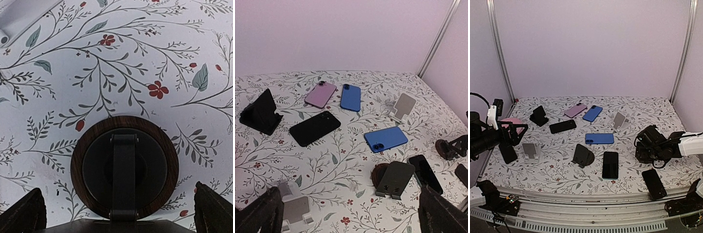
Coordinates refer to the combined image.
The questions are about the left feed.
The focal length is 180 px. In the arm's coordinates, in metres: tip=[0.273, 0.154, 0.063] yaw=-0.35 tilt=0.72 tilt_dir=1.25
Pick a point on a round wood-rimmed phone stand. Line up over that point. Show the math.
Round wood-rimmed phone stand: pixel (125, 167)
Going straight down, the gripper lands at: (121, 191)
Error right in the image ~ 0.004 m
Error up in the image ~ 0.016 m
Image right, in the arm's axes = (cos(yaw), sin(yaw)) = (cos(-0.35), sin(-0.35)) = (0.939, -0.343)
Image up, in the arm's axes = (-sin(yaw), cos(yaw)) = (0.343, 0.939)
Move = error right * image right + error up * image up = 0.004 * (0.939, -0.343) + 0.016 * (0.343, 0.939) = (0.009, 0.014) m
Target = tip + move = (0.273, 0.154) + (0.009, 0.014) = (0.282, 0.168) m
Distance to move = sqrt(0.009**2 + 0.014**2) = 0.017 m
Already lined up (within 0.02 m)? 0.017 < 0.02, so yes
